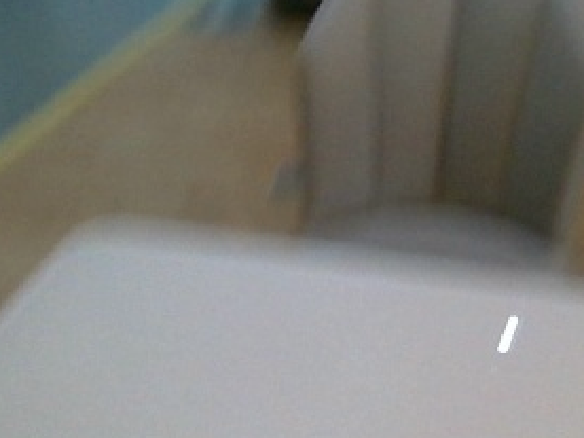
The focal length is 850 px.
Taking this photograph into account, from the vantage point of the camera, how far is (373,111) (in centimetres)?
141.1

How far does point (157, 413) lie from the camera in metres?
0.628

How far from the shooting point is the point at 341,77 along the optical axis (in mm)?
1335

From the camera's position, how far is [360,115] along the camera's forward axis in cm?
139.6

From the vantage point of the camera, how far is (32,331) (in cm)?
72.3

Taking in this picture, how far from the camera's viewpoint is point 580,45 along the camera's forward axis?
120.7 cm

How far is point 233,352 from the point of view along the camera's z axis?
0.690 metres

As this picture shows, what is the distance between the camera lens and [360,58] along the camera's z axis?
52.63 inches

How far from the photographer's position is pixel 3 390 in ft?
2.153

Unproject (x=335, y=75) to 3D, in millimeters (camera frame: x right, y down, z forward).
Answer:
(68, -219, 1328)
